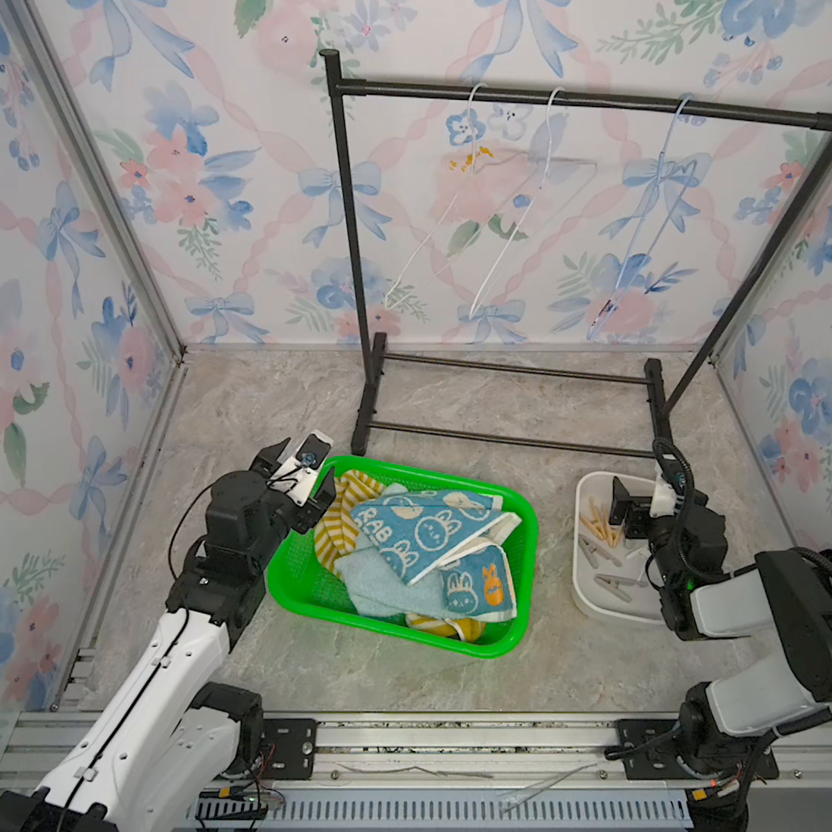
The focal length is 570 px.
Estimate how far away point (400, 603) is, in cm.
80.9
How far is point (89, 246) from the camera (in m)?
0.960
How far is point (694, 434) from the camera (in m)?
1.091
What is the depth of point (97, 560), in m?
0.978
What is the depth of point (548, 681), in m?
0.818
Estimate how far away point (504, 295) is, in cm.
116.9
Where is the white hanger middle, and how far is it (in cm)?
(548, 176), 97.5 cm
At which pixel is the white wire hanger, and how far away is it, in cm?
(505, 317), 121.8 cm
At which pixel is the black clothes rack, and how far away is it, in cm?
(365, 427), 108.4 cm
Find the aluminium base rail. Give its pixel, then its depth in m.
(286, 771), 0.740 m
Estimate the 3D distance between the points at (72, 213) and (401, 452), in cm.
67.8
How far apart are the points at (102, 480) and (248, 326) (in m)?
0.431
